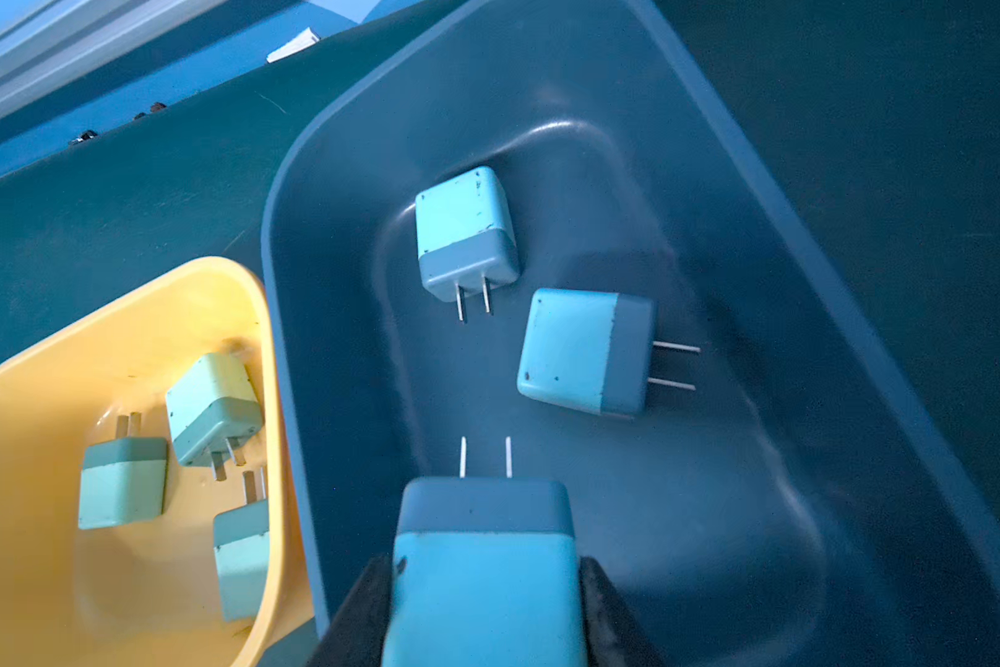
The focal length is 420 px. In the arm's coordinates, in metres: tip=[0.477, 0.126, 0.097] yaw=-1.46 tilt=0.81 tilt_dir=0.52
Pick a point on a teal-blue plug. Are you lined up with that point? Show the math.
Teal-blue plug: pixel (486, 612)
Going straight down, the gripper lands at: (489, 594)
Gap right in the image ≈ 0.011 m
Gap up in the image ≈ 0.005 m, after correcting for the viewing angle (in raw pixels, the point is below the landing spot)
Image right, in the arm's axes = (cos(yaw), sin(yaw)) = (cos(-1.46), sin(-1.46)) = (0.111, -0.994)
Image up, in the arm's axes = (-sin(yaw), cos(yaw)) = (0.994, 0.111)
Move = gap right · image right + gap up · image up = 0.011 · (0.111, -0.994) + 0.005 · (0.994, 0.111) = (0.006, -0.010) m
Target = tip + move = (0.477, 0.126) + (0.006, -0.010) = (0.483, 0.116) m
Length of the move = √(0.006² + (-0.010)²) = 0.012 m
Lined up (within 0.02 m)? 0.012 < 0.02, so yes
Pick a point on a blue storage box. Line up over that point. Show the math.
Blue storage box: pixel (325, 322)
Going straight down, the gripper lands at: (489, 594)
Gap right in the image ≈ -0.087 m
Gap up in the image ≈ 0.082 m
Image right, in the arm's axes = (cos(yaw), sin(yaw)) = (cos(-1.46), sin(-1.46)) = (0.111, -0.994)
Image up, in the arm's axes = (-sin(yaw), cos(yaw)) = (0.994, 0.111)
Move = gap right · image right + gap up · image up = -0.087 · (0.111, -0.994) + 0.082 · (0.994, 0.111) = (0.072, 0.096) m
Target = tip + move = (0.477, 0.126) + (0.072, 0.096) = (0.549, 0.222) m
Length of the move = √(0.072² + 0.096²) = 0.120 m
Lined up already (within 0.02 m)? 0.120 ≥ 0.02, so no
